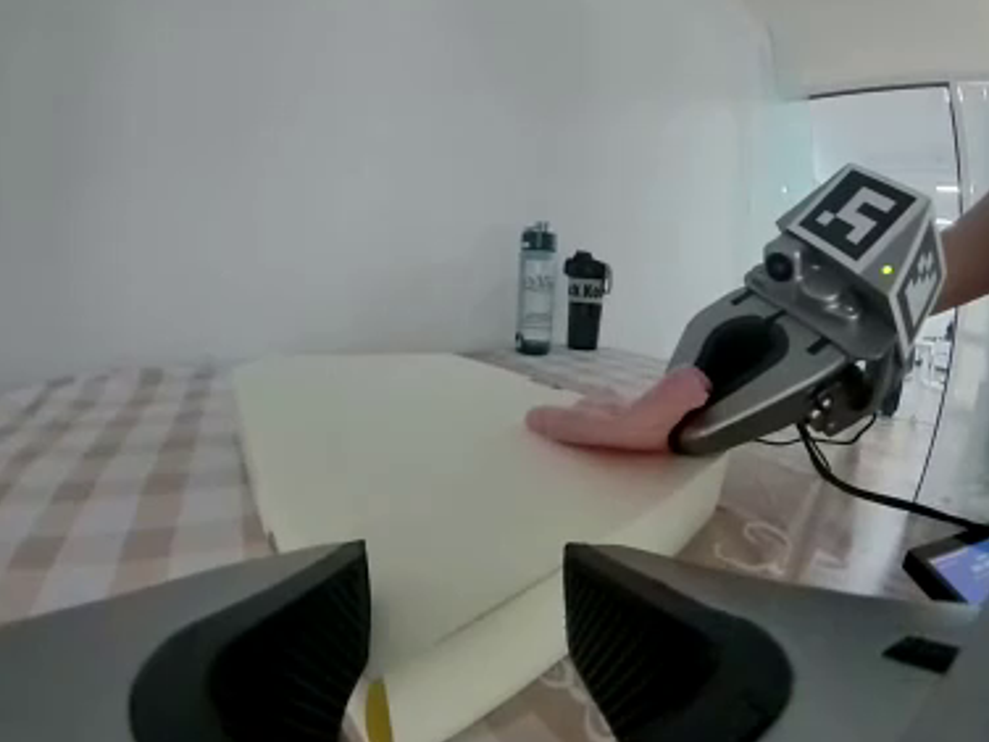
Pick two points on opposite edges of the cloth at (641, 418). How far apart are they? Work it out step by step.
Actual size ~ 8.4 cm
Edge pixels: (556, 443), (705, 401)
Size in pixels = sqrt((705 - 556)**2 + (443 - 401)**2) = 155 px
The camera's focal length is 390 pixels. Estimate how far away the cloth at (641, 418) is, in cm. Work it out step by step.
Distance from the camera = focal length * actual size / size in pixels = 390 * 8.4 / 155 = 21.1 cm
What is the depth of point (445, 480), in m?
0.15
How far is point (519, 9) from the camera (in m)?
0.75
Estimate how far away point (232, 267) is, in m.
0.56
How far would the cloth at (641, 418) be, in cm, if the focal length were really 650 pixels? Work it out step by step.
Distance from the camera = focal length * actual size / size in pixels = 650 * 8.4 / 155 = 35.2 cm
